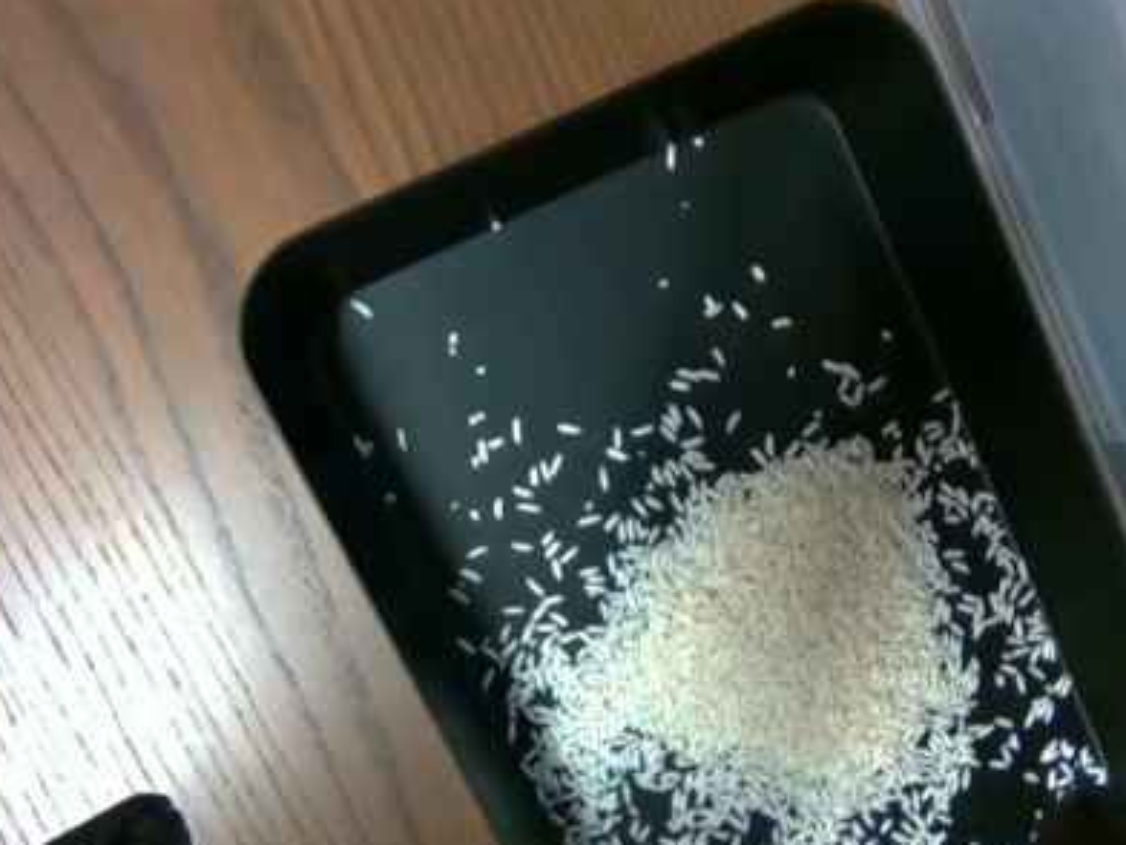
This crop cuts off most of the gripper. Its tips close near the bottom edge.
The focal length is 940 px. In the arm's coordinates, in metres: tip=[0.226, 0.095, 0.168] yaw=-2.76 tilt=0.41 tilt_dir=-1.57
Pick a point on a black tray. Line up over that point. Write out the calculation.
Black tray: pixel (828, 191)
Where the gripper would land: (507, 583)
Gap right in the image: about 0.092 m
Gap up in the image: about 0.113 m
Image right, in the arm's axes = (cos(yaw), sin(yaw)) = (cos(-2.76), sin(-2.76)) = (-0.928, -0.372)
Image up, in the arm's axes = (-sin(yaw), cos(yaw)) = (0.372, -0.928)
Move = gap right * image right + gap up * image up = 0.092 * (-0.928, -0.372) + 0.113 * (0.372, -0.928) = (-0.043, -0.139) m
Goal = tip + move = (0.226, 0.095) + (-0.043, -0.139) = (0.183, -0.044) m
Distance to move = sqrt((-0.043)^2 + (-0.139)^2) = 0.145 m
Lined up before the move (within 0.02 m)? 0.145 >= 0.02, so no
